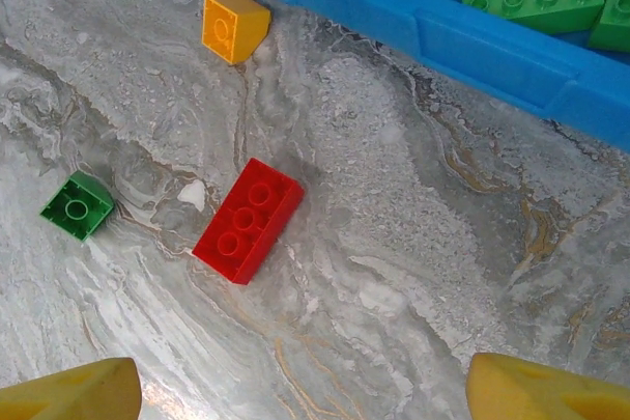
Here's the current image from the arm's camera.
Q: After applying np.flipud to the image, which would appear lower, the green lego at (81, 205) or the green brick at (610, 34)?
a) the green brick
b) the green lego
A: a
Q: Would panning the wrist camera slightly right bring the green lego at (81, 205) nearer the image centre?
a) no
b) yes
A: a
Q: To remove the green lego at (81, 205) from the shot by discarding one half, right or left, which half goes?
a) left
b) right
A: a
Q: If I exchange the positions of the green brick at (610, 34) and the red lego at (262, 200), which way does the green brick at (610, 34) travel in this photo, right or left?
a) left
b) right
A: a
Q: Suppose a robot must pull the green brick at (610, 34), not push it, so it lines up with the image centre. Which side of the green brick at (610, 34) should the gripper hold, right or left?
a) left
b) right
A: a
